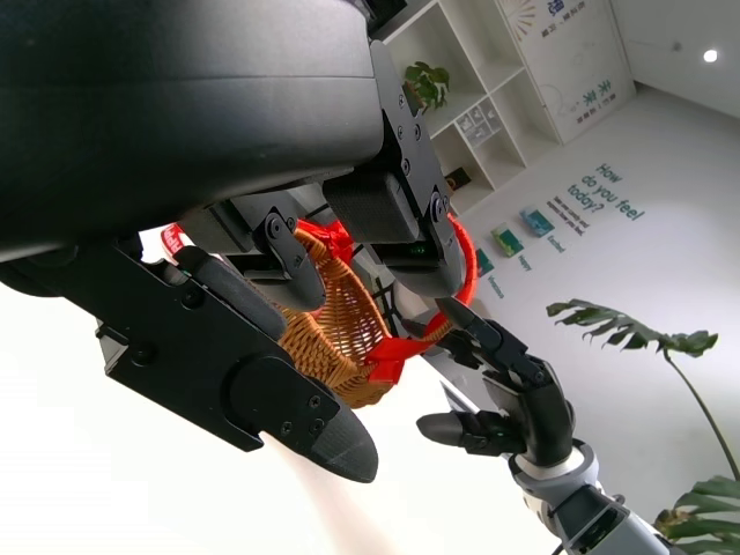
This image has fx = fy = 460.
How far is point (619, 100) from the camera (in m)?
3.733
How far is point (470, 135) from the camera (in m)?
3.853
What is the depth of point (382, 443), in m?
0.523
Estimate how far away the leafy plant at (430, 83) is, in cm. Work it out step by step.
Physical span ≈ 38.7 cm
Endpoints: (419, 61), (441, 106)
Span in pixels = √((441 - 419)² + (106 - 61)²) = 50 px
Depth = focal length × physical span / span in pixels = 460 × 38.7 / 50 = 356.0 cm
